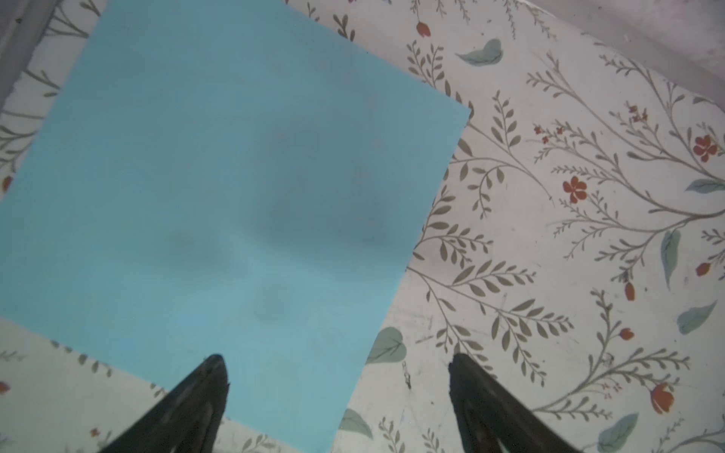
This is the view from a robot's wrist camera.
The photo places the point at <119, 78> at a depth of 13.1 cm.
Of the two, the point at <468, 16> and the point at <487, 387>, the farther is the point at <468, 16>.
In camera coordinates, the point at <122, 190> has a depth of 12.9 cm.
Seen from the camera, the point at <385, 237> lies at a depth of 13.9 cm.
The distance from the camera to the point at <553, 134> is 14.8 cm.
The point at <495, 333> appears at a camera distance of 14.3 cm.
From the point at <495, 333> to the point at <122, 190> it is 21.2 cm.
